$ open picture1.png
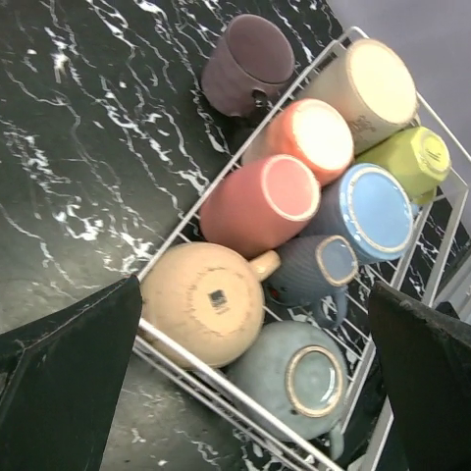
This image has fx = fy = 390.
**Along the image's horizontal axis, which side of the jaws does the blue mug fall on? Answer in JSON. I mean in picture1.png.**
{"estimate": "right"}

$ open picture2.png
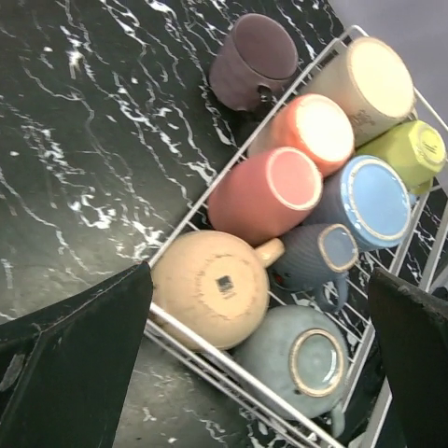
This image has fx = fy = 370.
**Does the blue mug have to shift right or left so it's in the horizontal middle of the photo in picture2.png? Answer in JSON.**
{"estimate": "left"}

